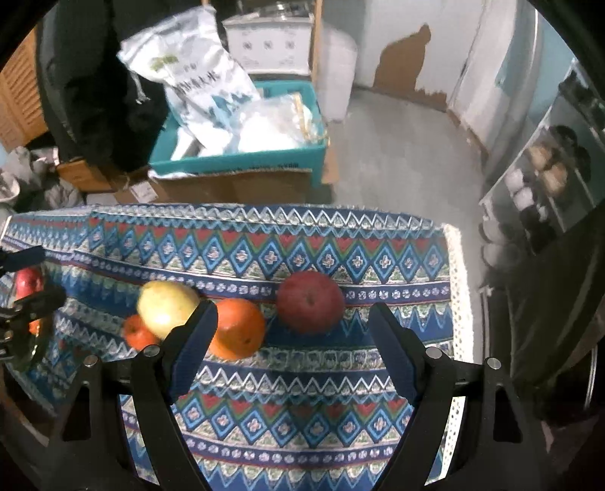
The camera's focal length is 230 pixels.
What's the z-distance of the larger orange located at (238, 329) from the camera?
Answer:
20.4 cm.
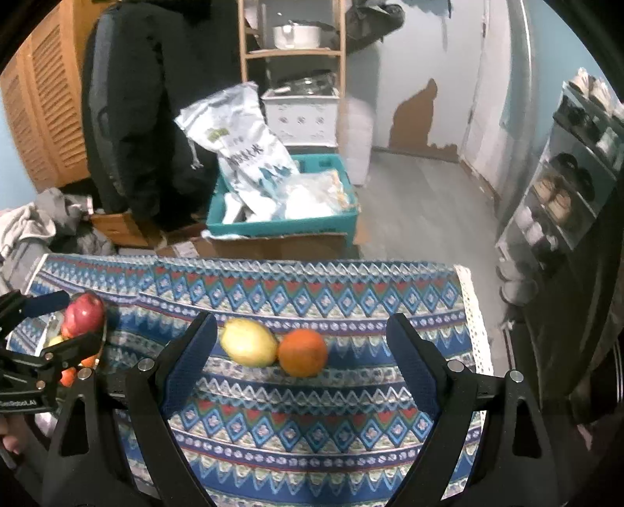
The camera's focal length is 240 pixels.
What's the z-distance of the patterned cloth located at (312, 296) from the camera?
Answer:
37.9 cm.
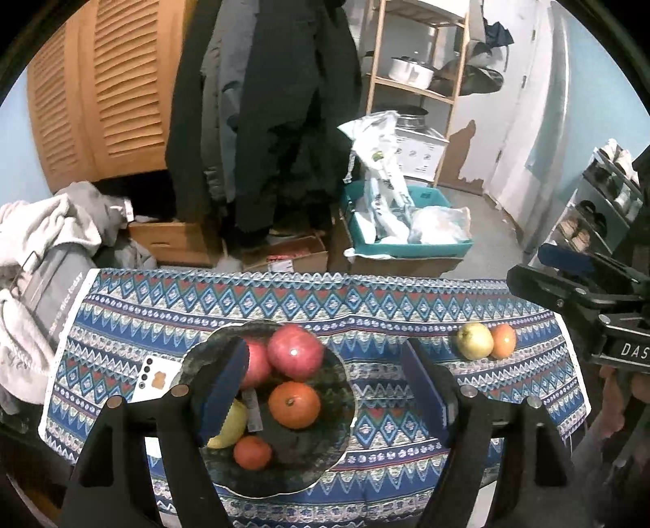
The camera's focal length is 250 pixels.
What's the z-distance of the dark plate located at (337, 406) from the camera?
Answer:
28.3 cm.
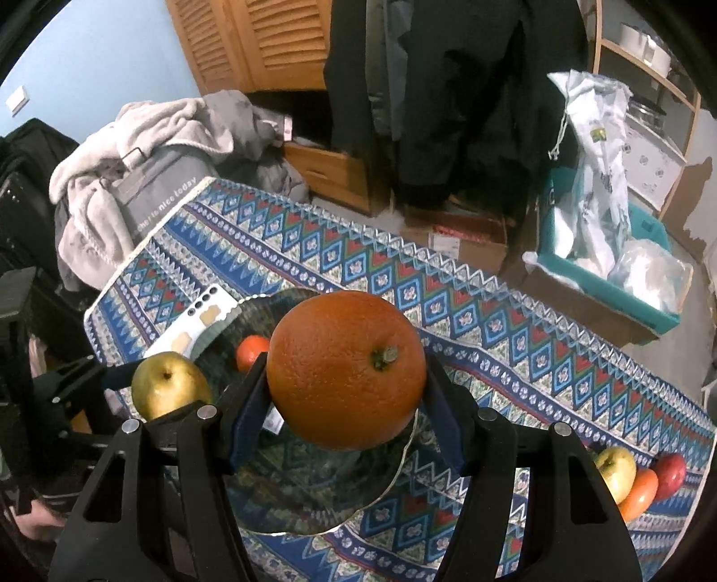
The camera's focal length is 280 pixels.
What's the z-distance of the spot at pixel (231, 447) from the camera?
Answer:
6.2 cm.
